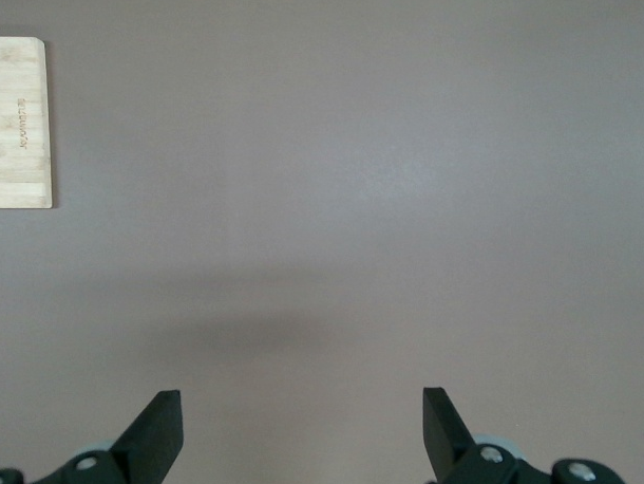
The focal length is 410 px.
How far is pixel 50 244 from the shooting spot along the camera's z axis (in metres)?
0.614

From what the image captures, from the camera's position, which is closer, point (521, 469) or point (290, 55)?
point (521, 469)

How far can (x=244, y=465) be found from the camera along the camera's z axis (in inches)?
24.89

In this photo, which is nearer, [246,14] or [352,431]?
[246,14]

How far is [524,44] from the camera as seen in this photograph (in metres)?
0.582

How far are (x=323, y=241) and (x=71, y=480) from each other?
51.5cm

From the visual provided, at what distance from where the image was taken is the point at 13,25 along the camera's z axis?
1.946 feet

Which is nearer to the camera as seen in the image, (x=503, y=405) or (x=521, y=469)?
(x=521, y=469)

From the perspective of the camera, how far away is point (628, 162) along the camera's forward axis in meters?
0.589

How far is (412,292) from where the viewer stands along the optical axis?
609mm

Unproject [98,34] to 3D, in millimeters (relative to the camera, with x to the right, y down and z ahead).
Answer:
(-322, -299, 592)

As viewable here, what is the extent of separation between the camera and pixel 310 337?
61.7cm

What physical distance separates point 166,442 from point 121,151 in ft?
1.842

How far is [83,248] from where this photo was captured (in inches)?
24.16

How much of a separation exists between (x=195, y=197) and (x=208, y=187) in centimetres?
2.4

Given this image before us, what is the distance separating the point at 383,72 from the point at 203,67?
26.1 cm

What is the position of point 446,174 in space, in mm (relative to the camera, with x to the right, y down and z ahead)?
(182, -98, 596)

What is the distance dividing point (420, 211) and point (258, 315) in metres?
0.287

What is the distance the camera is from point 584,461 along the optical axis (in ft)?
0.321

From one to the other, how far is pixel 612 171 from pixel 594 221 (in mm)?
77

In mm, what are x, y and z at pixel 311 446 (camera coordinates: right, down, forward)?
(-16, 317, 628)
